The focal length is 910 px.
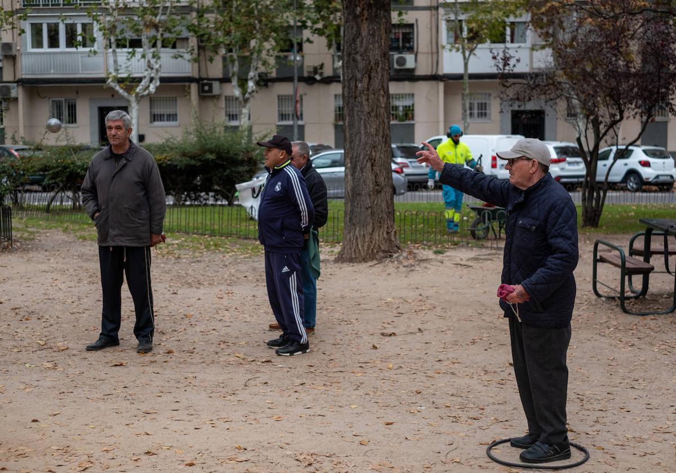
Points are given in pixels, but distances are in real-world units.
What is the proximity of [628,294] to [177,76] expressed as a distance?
35.6 m

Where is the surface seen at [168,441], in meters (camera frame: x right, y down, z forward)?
(-1.04, 1.26, 5.62)

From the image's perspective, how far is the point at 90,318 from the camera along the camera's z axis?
9562 millimetres

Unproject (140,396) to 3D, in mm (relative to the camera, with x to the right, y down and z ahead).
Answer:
(-1443, 1171, 6656)

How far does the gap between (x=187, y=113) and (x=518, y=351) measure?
40412 millimetres

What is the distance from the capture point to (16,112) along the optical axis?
44250mm

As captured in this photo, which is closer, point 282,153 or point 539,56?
point 282,153

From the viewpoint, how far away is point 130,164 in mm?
7926

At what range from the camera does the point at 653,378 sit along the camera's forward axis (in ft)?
23.9

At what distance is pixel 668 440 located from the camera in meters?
5.70

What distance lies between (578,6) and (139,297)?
11.5 m

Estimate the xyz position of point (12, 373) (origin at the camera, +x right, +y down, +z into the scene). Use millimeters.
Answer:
(-2615, 1101, 7309)

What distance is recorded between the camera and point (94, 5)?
3303 centimetres

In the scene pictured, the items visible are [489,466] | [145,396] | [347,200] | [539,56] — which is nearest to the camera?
[489,466]

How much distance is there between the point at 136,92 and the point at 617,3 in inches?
925

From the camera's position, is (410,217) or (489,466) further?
(410,217)

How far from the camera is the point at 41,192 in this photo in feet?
70.7

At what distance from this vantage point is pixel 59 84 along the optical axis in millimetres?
44062

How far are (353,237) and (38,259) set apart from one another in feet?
15.6

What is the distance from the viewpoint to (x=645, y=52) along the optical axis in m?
16.6

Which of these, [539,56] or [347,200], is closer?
[347,200]

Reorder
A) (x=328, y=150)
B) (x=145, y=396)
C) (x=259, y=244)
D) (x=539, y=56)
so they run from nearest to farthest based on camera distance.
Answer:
(x=145, y=396) < (x=259, y=244) < (x=328, y=150) < (x=539, y=56)

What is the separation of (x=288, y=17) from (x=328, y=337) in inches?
1156
